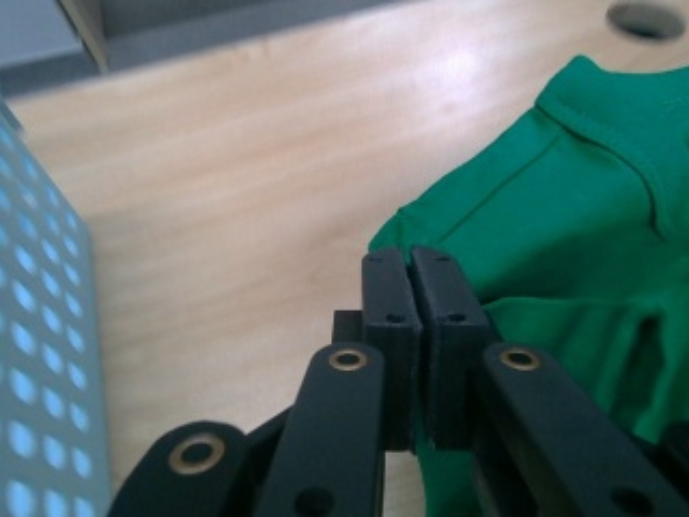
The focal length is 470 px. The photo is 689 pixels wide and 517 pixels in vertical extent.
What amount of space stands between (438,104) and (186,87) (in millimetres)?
150

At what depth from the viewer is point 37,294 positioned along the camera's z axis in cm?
15.5

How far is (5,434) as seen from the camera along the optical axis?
11.6cm

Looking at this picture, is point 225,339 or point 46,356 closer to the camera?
point 46,356

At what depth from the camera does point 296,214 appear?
226 millimetres

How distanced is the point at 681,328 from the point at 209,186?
0.215m

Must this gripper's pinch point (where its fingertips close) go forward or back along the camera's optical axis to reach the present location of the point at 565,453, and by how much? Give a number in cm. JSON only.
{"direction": "back", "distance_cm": 6.0}

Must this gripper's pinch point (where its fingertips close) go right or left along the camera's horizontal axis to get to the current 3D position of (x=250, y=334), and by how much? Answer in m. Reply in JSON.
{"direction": "left", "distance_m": 0.051}

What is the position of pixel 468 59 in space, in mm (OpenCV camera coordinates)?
(76, -122, 284)

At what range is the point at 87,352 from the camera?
17.9 centimetres

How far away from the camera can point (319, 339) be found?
0.190m

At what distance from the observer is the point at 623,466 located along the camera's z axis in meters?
0.051

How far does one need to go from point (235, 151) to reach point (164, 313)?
0.316 ft

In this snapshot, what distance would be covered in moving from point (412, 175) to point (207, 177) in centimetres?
10.4

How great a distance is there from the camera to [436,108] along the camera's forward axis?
26.1cm

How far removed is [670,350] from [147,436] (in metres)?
0.194

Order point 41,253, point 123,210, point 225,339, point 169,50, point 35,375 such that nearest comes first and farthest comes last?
point 35,375 → point 41,253 → point 225,339 → point 123,210 → point 169,50

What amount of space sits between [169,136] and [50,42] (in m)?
1.152

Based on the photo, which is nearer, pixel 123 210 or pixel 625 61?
pixel 123 210

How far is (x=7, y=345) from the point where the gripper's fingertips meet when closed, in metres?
0.106

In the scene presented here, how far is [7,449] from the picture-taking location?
0.114 meters

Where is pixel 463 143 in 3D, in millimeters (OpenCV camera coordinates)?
(63, -61, 245)

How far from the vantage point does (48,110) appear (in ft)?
0.905

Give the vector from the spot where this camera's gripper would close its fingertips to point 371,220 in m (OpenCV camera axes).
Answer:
(0.000, -0.025, 0.108)

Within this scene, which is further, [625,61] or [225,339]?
[625,61]

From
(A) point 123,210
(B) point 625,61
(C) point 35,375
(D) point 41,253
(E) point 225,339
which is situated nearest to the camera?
(C) point 35,375

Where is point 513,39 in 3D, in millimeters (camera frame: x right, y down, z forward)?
(107, -139, 292)
